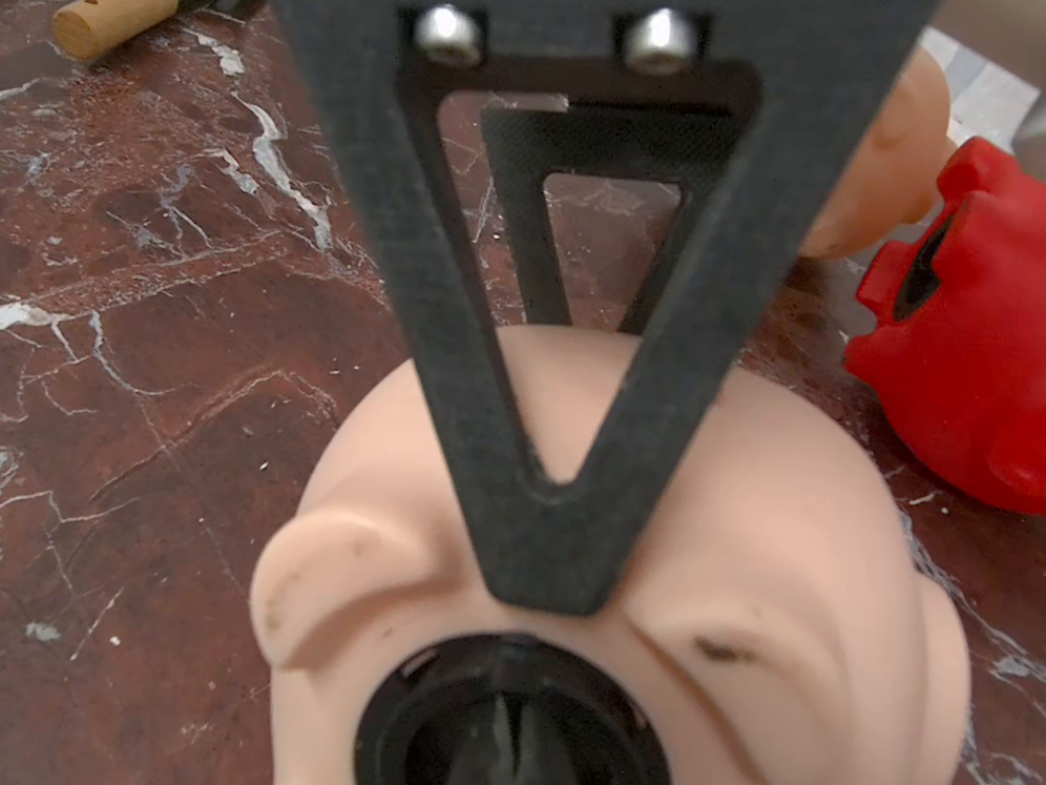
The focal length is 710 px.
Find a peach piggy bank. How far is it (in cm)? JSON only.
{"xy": [775, 649], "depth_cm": 8.1}
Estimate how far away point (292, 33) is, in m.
0.073
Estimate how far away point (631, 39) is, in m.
0.068
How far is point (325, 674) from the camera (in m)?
0.098
